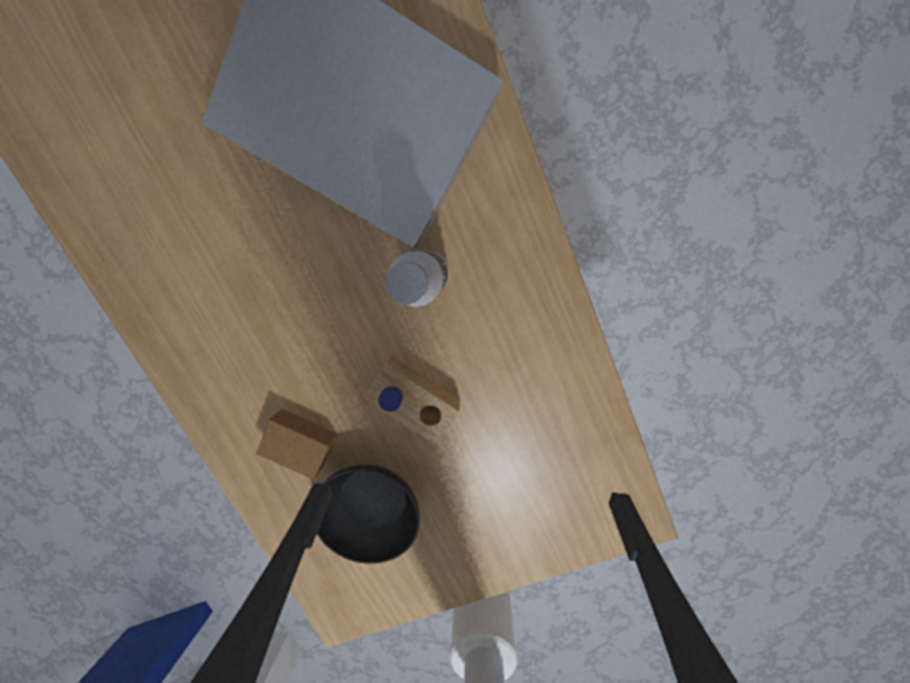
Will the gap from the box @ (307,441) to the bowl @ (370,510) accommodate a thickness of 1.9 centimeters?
nope

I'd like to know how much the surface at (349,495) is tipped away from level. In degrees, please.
0 deg

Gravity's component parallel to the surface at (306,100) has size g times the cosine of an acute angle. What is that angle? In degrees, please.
90 deg

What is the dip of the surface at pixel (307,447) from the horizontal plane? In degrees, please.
1 deg

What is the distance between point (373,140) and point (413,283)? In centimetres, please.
15.9 centimeters

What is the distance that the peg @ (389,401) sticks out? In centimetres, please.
1.2 centimeters

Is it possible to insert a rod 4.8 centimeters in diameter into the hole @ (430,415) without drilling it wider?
nope

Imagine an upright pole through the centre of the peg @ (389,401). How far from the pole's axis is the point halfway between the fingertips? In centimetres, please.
12.7 centimeters

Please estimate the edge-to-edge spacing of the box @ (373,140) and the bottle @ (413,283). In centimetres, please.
0.4 centimeters

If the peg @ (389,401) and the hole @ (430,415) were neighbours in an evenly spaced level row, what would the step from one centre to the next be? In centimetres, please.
4.6 centimeters

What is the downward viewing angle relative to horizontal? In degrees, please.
76 deg

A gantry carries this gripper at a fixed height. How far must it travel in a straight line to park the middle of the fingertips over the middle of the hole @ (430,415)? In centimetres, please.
12.3 centimeters

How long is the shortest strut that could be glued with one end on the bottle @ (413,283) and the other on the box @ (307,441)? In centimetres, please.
19.9 centimeters

